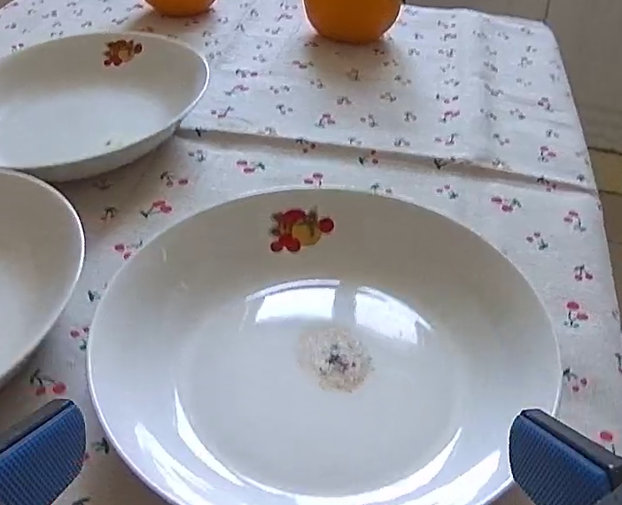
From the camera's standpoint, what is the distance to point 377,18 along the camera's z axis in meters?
0.515

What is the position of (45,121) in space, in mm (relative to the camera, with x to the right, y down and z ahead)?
(-184, -91, 427)

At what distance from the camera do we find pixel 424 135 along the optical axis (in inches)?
16.81

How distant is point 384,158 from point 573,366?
0.590 feet

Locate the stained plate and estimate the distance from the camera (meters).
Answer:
[327, 360], 0.273 meters

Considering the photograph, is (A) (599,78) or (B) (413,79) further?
(A) (599,78)

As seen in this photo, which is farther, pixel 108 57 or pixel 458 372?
pixel 108 57

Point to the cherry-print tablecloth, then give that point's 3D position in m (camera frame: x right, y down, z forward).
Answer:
(411, 112), at (0.071, -0.098, 0.453)

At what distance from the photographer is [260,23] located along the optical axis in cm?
57.0

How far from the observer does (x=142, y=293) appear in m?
0.272

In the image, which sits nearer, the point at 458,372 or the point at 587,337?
the point at 458,372

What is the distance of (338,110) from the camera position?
450 millimetres

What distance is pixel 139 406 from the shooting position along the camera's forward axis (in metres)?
0.238

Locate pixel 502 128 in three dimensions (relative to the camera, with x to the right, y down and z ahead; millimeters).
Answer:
(134, -86, 442)

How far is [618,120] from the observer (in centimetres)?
122.6

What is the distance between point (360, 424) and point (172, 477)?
76mm

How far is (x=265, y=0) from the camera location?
2.011 feet

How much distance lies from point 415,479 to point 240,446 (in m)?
0.067

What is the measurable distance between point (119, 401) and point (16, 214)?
14.2 cm
